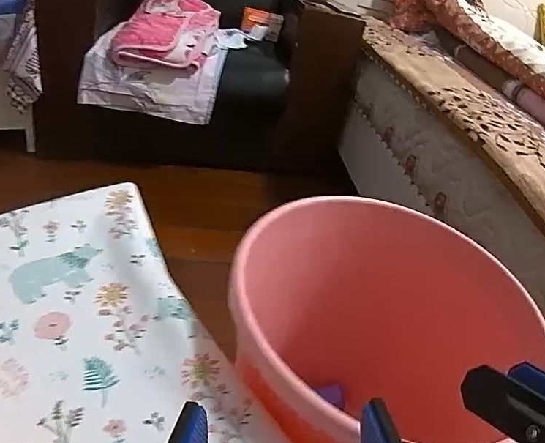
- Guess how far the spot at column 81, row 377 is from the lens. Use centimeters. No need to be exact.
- Its depth is about 22 cm.
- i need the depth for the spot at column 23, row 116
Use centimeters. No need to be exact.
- I'd estimate 124 cm.
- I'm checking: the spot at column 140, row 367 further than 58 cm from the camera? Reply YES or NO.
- NO
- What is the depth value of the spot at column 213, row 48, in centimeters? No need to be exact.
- Roughly 119 cm.
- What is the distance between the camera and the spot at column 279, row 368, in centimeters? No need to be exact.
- Looks like 20 cm.
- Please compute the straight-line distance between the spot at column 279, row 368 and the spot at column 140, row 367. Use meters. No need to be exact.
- Approximately 0.08 m.
